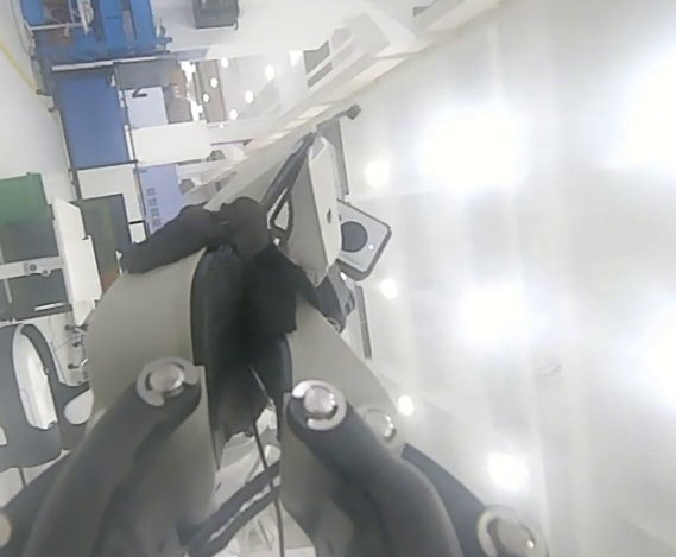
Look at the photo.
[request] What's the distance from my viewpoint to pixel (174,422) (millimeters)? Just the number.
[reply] 87
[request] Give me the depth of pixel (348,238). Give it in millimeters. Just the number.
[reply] 300
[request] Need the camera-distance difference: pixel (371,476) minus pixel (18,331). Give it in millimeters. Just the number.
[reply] -2257
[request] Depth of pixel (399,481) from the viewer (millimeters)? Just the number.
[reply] 83
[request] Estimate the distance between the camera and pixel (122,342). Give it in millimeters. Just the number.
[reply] 106
